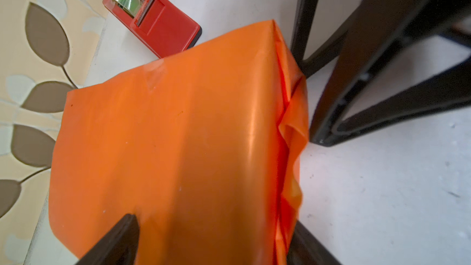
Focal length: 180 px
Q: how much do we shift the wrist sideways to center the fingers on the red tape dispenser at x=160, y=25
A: 5.2 centimetres left
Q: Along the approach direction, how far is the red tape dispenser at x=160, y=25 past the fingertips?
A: 15.9 centimetres
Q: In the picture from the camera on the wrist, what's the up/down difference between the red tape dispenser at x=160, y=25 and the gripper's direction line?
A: 8.8 centimetres up
